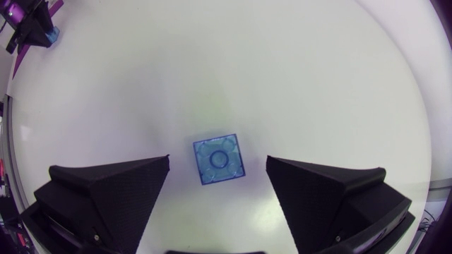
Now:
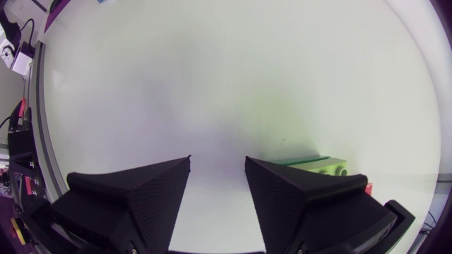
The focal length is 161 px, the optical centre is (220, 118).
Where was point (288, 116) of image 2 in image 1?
[191, 226]
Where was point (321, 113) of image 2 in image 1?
[236, 220]
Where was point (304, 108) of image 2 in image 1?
[211, 217]
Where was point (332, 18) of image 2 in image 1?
[279, 59]
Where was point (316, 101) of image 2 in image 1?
[228, 208]
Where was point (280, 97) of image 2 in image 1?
[181, 208]
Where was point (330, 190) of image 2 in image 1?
on the gripper
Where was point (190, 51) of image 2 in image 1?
[95, 151]
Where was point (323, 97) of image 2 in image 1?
[241, 201]
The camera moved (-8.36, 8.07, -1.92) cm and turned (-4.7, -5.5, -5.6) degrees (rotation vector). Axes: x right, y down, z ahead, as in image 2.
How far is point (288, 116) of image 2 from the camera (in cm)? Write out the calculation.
Match in image 1: (191, 226)
Lens distortion: too large to triangulate
Estimated depth ≈ 13.9 cm
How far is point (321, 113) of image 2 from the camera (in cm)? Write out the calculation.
Match in image 1: (236, 220)
Lens distortion: too large to triangulate
Estimated depth ≈ 13.7 cm
